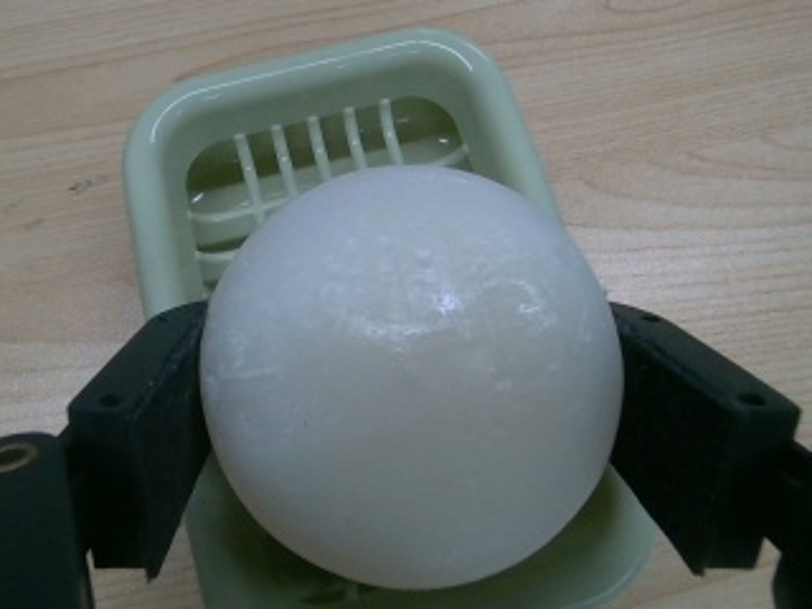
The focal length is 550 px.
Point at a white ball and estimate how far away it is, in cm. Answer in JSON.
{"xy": [412, 366], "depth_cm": 6.9}
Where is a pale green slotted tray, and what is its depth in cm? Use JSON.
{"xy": [397, 97], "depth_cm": 12.8}
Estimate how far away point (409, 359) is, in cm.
6.9
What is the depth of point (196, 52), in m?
0.156
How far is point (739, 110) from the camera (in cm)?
15.2
